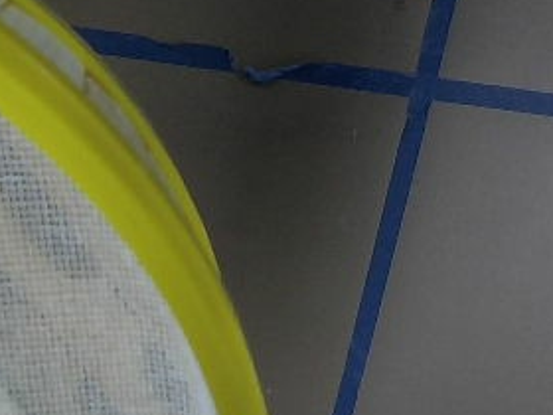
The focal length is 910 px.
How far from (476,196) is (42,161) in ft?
0.983

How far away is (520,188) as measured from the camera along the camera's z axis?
425 millimetres

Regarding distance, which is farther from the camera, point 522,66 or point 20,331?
point 522,66

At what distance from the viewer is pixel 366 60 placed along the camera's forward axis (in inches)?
15.35

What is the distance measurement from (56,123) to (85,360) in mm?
61

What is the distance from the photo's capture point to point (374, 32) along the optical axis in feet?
1.267

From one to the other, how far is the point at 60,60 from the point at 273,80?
25.9 cm

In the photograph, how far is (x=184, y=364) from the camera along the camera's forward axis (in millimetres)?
166

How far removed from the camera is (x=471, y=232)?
42.8 centimetres

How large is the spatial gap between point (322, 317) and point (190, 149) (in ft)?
0.340

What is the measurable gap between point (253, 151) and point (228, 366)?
0.261 m

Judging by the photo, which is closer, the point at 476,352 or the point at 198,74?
the point at 198,74

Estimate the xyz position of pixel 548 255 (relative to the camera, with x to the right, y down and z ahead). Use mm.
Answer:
(126, 22, 439)

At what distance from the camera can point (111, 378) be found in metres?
0.168

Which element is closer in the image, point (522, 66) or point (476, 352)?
point (522, 66)

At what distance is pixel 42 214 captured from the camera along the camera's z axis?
15.5 centimetres

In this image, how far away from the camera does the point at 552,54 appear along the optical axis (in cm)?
40.5

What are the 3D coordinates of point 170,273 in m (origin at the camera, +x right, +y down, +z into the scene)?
(-0.015, 0.010, 0.131)

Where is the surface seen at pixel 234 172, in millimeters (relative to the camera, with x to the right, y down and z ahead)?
(-19, -15, 396)

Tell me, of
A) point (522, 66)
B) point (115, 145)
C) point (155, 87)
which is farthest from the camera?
point (522, 66)

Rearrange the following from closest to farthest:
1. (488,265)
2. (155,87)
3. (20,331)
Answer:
(20,331) < (155,87) < (488,265)

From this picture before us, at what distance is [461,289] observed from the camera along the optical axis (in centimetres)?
43.7
